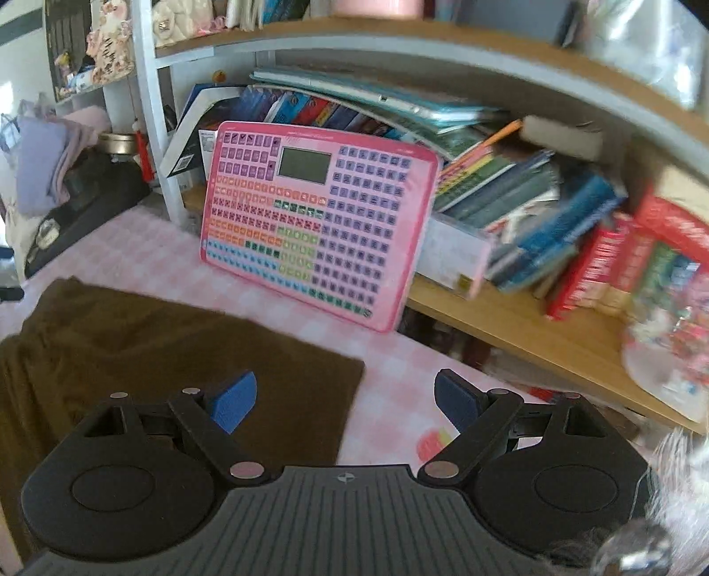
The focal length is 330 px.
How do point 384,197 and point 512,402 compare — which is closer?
point 512,402

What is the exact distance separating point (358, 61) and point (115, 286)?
20.72 inches

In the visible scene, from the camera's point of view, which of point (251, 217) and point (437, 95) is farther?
point (251, 217)

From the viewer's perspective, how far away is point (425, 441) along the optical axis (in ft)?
0.941

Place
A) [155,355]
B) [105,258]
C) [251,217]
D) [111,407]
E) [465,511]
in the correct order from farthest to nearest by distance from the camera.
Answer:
[105,258], [251,217], [155,355], [111,407], [465,511]

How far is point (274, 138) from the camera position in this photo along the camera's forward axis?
14.57 inches

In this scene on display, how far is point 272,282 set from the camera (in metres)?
0.419

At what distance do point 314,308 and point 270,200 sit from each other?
144 mm

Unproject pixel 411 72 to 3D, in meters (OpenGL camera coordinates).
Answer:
(0.100, 0.323, -0.398)

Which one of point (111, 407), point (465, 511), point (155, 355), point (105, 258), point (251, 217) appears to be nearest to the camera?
point (465, 511)

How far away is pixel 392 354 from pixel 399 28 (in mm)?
319

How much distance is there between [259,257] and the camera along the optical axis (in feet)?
1.377

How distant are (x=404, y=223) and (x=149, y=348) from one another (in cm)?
31.0

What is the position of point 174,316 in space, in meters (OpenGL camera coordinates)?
(-0.204, -0.027, -0.366)

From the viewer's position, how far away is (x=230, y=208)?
421 millimetres

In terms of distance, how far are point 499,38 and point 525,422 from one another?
238 mm

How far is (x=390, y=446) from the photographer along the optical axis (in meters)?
0.284

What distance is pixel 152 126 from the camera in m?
0.424

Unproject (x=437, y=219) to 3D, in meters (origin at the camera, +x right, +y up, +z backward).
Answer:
(0.101, 0.081, -0.343)

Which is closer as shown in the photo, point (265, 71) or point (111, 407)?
point (111, 407)

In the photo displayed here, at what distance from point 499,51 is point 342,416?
32.7 cm

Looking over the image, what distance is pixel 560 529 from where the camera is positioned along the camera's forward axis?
35 mm

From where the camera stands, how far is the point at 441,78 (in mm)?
377
